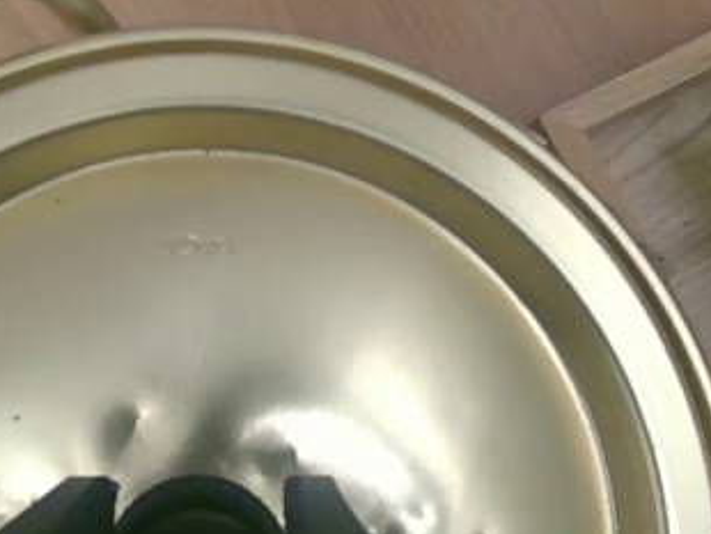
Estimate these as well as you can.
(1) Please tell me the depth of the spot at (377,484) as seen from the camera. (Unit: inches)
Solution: 5.6 in
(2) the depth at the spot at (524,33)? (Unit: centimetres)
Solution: 24.7 cm
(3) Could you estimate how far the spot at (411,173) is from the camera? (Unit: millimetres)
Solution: 157 mm
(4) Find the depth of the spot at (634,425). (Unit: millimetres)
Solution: 156 mm
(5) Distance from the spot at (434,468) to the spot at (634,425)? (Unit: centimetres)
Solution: 3.7 cm
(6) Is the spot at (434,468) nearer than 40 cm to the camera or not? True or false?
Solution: true
